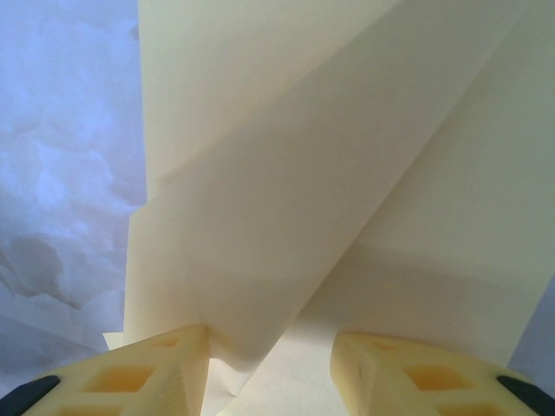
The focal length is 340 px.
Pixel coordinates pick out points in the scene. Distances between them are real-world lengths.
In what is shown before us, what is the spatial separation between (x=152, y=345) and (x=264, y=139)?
0.052 meters

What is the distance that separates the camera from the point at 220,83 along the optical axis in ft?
0.240

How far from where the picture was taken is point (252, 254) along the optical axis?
0.081 m

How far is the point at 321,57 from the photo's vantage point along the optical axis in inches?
2.56

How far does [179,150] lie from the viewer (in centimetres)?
7.9

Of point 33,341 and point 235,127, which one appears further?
point 33,341

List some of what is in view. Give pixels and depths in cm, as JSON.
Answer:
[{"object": "paper", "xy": [303, 173], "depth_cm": 7.1}]

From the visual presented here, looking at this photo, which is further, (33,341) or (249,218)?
(33,341)

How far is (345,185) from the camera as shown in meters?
0.069

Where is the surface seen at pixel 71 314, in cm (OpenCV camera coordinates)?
(-7.3, 3.6, 11.9)

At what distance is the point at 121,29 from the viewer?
0.076 meters

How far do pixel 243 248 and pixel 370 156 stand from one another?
3.6 cm

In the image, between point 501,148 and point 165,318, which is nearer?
point 501,148

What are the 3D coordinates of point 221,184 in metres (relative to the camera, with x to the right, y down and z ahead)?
(-0.013, -0.006, 0.078)

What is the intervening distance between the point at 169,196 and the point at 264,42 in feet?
0.138

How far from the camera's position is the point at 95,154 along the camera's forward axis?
9.1 centimetres

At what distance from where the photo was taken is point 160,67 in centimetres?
7.7

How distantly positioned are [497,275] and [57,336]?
14.4 cm
